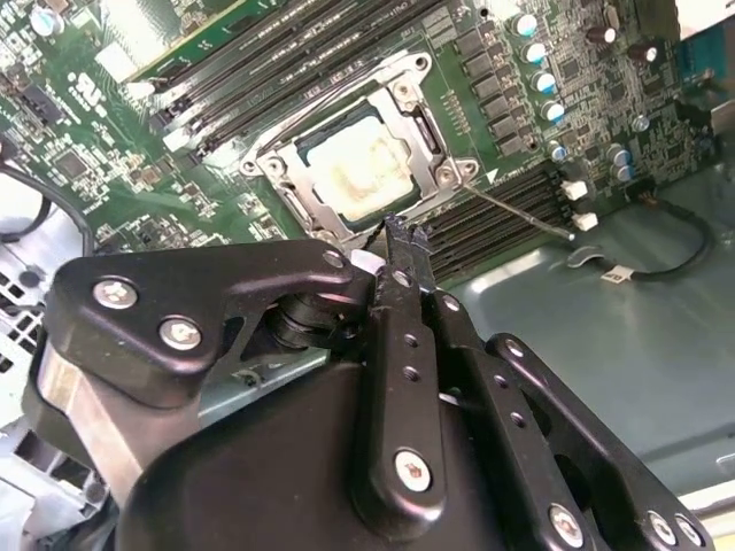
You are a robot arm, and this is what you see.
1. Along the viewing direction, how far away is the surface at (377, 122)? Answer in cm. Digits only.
20.7
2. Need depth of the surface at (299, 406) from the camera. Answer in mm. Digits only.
72
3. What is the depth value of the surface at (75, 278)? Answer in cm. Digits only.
6.8
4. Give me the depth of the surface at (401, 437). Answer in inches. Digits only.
2.6
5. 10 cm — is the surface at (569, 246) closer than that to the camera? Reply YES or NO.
NO
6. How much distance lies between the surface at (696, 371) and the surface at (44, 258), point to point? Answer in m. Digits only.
0.325
